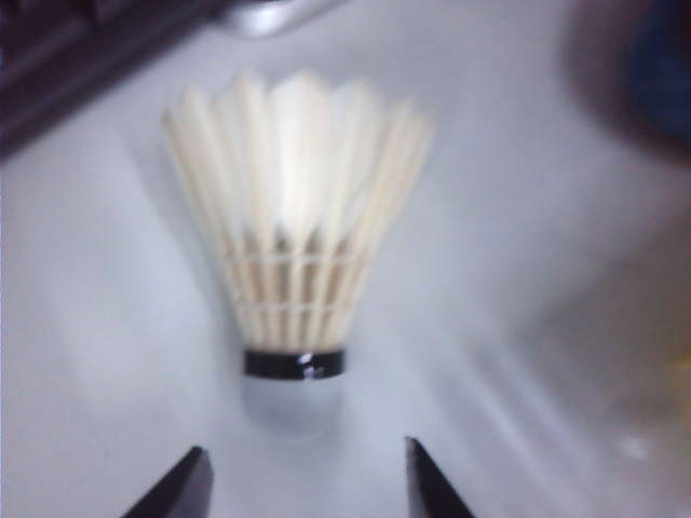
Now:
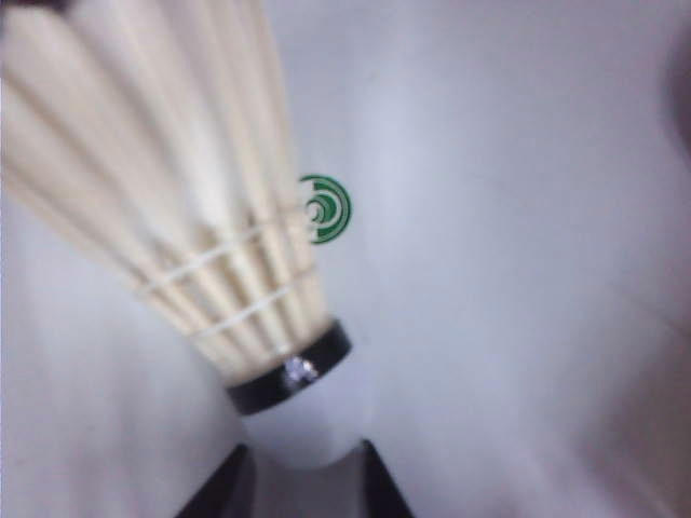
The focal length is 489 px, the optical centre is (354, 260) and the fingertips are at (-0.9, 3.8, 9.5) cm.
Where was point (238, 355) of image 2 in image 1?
[261, 332]
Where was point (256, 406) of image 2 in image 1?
[259, 373]
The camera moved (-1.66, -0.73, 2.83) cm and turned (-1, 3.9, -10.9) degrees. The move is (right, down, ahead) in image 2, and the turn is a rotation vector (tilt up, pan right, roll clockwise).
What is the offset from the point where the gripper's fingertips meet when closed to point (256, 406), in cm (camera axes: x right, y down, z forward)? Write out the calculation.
Match in image 1: (259, 373)
Lens distortion: small
With the camera's turn undone = (259, 373) rotated by (1, -3.9, 10.9) degrees = (205, 343)
Disparity in y = 343 - 406 = -63 px
Pixels from centre = 343 - 260 = 83 px
Depth = (focal length × move down - pixels from centre × move ahead) / disparity = (489 × (-0.73) - 83 × 2.83) / (-63) = (-356.97 - 234.89) / (-63) = -591.86 / (-63) = 9.4 cm
Right of the camera = (x - centre x) × depth / focal length = (256 - 354) × 9.4 / 489 = -1.9 cm
Down from the camera = (y - centre y) × depth / focal length = (406 - 260) × 9.4 / 489 = 2.8 cm
From the fingertips = (right, down, depth) - fingertips = (-1.9, 2.8, 9.4) - (-0.9, 3.8, 9.5) = (-1.0, -1.0, -0.1) cm
Between the fingers? yes
